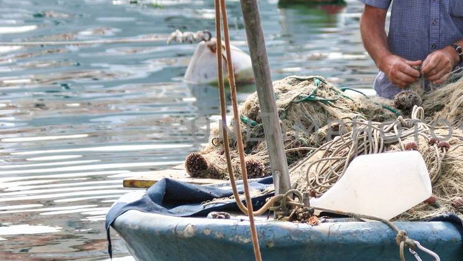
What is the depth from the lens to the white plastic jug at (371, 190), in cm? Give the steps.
Edges: (310, 200), (431, 184)
True size across the view ≈ 40.0 cm
Apparent size = √((431 - 310)² + (200 - 184)²) = 122 px
Focal length ≈ 2990 px
Depth = focal length × true size / apparent size = 2990 × 40.0 / 122 = 980.3 cm
